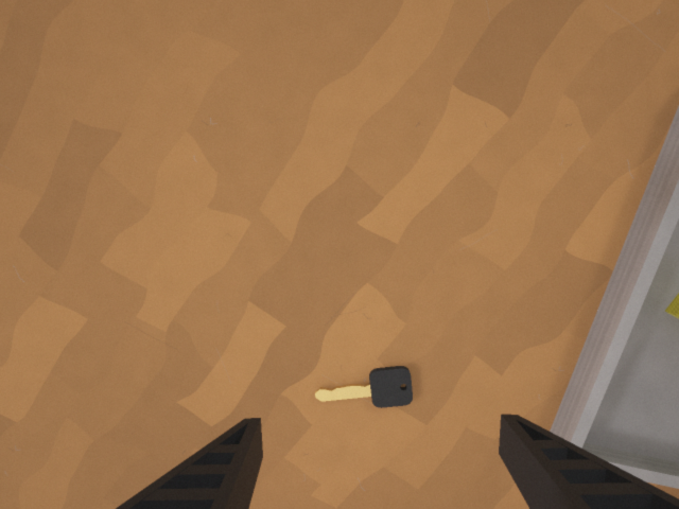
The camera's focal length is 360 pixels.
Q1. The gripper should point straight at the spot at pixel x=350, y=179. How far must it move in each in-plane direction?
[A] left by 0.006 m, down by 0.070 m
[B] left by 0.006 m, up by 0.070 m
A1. [B]

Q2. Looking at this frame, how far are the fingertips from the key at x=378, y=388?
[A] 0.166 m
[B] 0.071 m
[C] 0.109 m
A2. [C]

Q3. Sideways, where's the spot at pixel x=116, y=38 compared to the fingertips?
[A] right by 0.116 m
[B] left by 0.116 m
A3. [B]

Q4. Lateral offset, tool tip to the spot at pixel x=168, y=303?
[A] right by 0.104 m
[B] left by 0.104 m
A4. [B]

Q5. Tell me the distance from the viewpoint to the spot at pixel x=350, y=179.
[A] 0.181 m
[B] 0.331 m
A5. [A]

